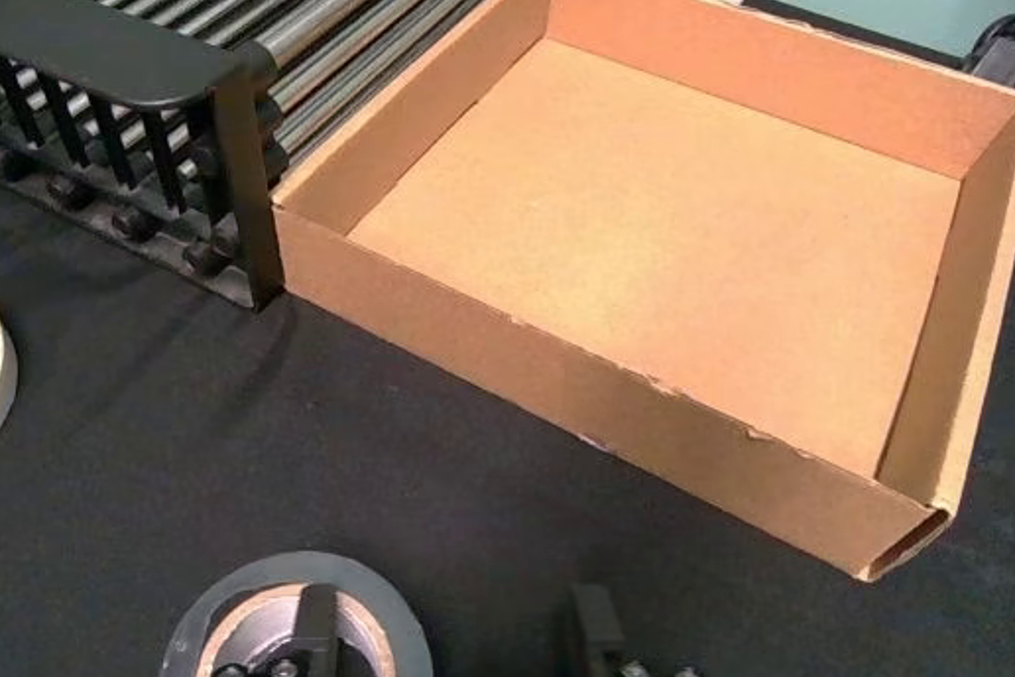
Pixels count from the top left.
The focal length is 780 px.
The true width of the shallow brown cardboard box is 20.1 cm.
